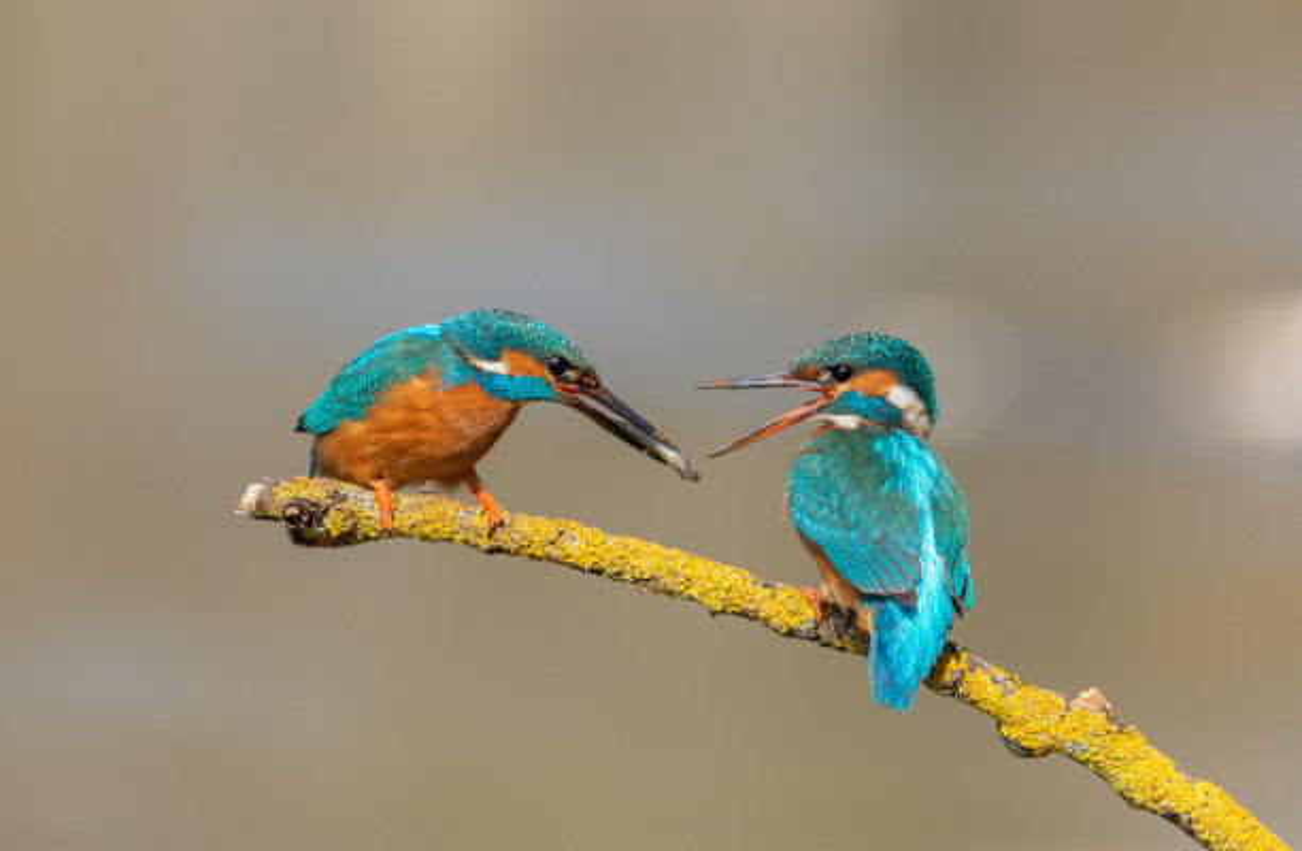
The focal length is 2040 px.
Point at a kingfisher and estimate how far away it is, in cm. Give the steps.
Position in the image: (458, 405)
Endpoints: (301, 426), (632, 409)
Apparent span = √((632 - 301)² + (426 - 409)²) = 331 px
Physical span ≈ 9.5 cm
Distance = focal length · physical span / apparent span = 2040 · 9.5 / 331 = 58.5 cm
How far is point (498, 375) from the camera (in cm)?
57.5
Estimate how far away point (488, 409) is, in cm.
58.1
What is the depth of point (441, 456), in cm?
58.2
